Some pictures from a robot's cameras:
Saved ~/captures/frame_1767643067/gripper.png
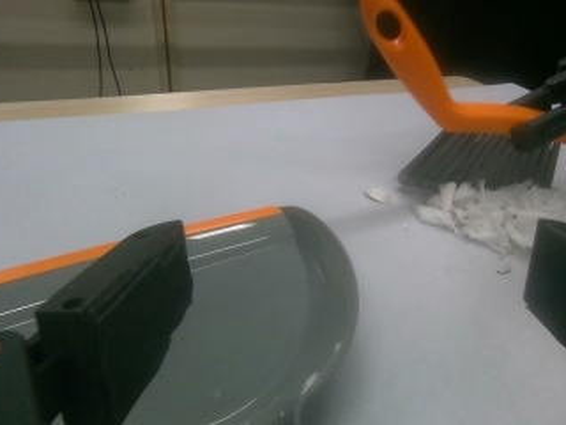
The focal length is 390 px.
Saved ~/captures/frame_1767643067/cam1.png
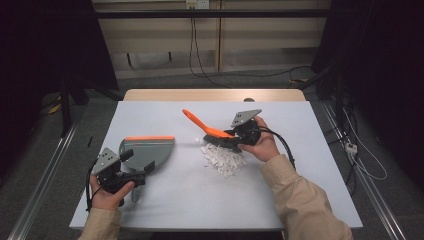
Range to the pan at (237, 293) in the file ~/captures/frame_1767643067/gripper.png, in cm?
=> 21.6
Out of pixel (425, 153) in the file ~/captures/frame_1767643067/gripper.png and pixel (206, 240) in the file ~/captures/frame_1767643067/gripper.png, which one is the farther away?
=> pixel (425, 153) in the file ~/captures/frame_1767643067/gripper.png
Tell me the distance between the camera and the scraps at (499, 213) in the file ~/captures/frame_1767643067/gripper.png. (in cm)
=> 29.1
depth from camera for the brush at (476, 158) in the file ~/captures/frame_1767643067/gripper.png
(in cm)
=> 32.0
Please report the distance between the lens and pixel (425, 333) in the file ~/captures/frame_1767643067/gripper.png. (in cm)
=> 20.3
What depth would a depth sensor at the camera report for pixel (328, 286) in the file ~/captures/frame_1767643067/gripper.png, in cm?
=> 21.2
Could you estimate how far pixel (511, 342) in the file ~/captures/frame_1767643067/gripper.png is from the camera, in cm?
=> 20.2
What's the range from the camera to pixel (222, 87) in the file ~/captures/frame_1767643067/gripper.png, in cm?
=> 156.9
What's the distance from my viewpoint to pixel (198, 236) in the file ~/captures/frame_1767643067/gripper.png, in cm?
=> 24.5
